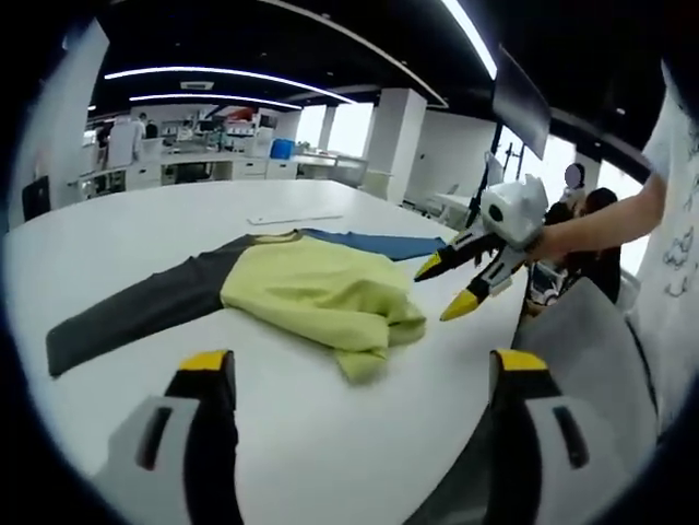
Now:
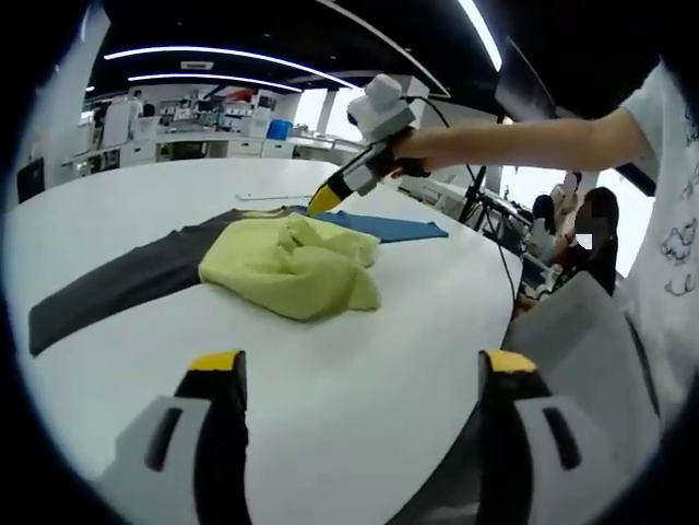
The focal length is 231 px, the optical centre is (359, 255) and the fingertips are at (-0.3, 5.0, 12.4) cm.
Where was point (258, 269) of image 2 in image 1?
[280, 294]
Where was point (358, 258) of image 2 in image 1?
[375, 280]
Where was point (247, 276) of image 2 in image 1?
[269, 301]
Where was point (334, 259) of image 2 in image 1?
[354, 283]
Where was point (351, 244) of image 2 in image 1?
[366, 266]
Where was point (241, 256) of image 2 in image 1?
[262, 281]
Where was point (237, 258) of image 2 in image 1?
[258, 283]
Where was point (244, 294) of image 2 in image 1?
[268, 319]
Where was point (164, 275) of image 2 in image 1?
[186, 301]
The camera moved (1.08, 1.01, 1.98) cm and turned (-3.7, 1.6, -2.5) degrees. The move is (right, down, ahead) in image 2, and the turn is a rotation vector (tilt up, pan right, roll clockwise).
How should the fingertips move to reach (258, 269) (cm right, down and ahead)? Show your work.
In image 1: (280, 294)
Lens distortion: too large to triangulate
Depth ≈ 28.0 cm
Right of the camera ≈ -13.2 cm
Down from the camera ≈ 1.8 cm
From the fingertips = (right, down, depth) − fingertips = (-13.2, 1.8, 28.0) − (-0.3, 5.0, 12.4) = (-12.9, -3.2, 15.6) cm
Would closing now pinch that exact spot? no
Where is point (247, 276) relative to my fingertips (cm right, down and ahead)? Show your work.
In image 1: (269, 301)
Lens distortion: too large to triangulate
Depth ≈ 24.2 cm
Right of the camera ≈ -12.9 cm
Down from the camera ≈ 2.3 cm
From the fingertips = (right, down, depth) − fingertips = (-12.9, 2.3, 24.2) − (-0.3, 5.0, 12.4) = (-12.6, -2.7, 11.8) cm
Would closing now pinch that exact spot? no
